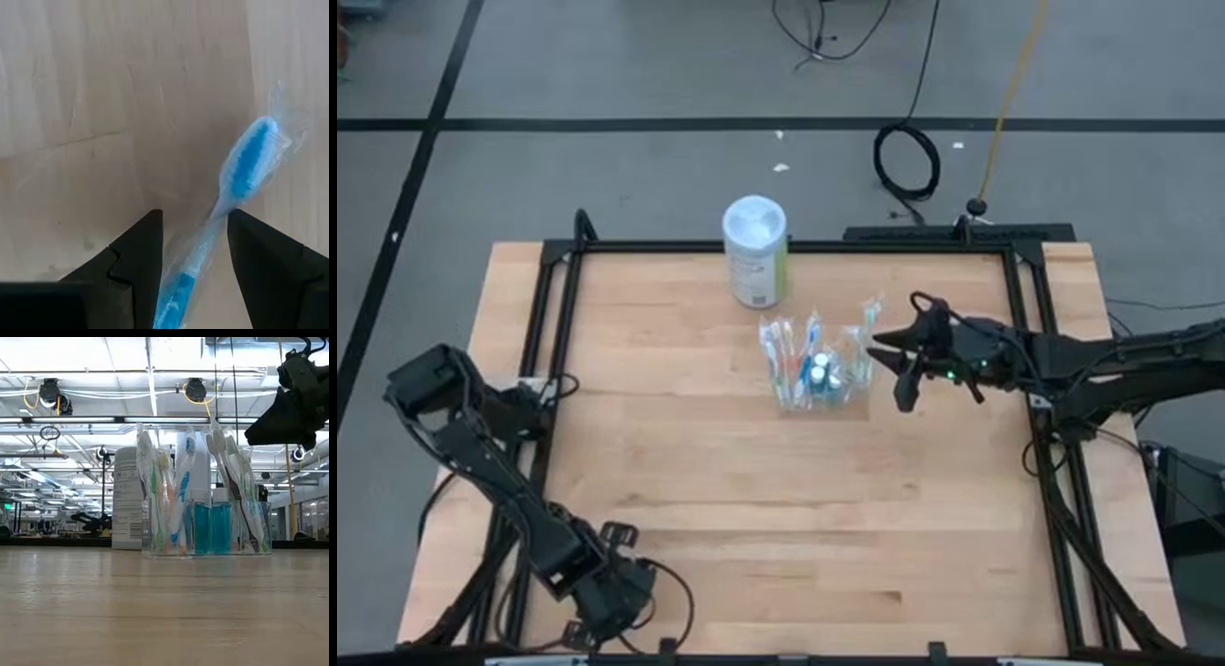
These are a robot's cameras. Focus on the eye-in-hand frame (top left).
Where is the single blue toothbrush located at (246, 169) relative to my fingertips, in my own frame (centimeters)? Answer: I'd say 2.0 cm right, 1.7 cm up and 0.6 cm forward.
